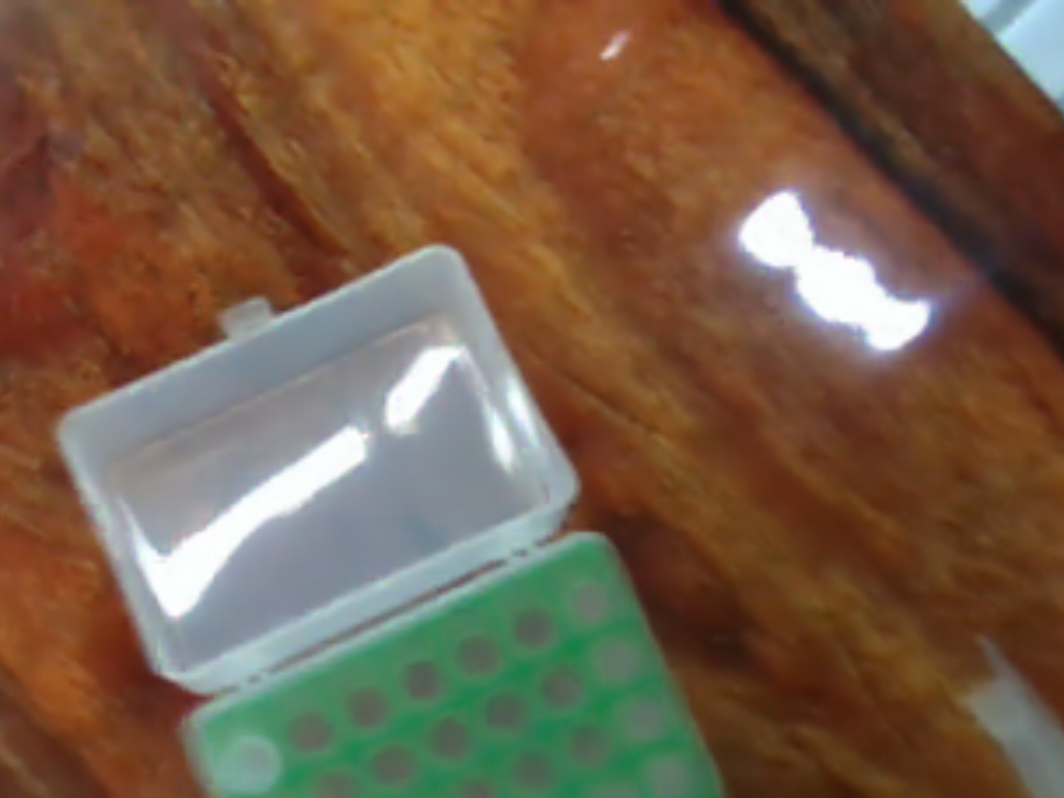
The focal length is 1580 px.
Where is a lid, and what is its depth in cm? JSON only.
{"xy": [320, 470], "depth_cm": 55.4}
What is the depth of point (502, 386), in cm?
54.9
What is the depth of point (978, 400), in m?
0.57
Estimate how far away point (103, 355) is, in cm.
56.0
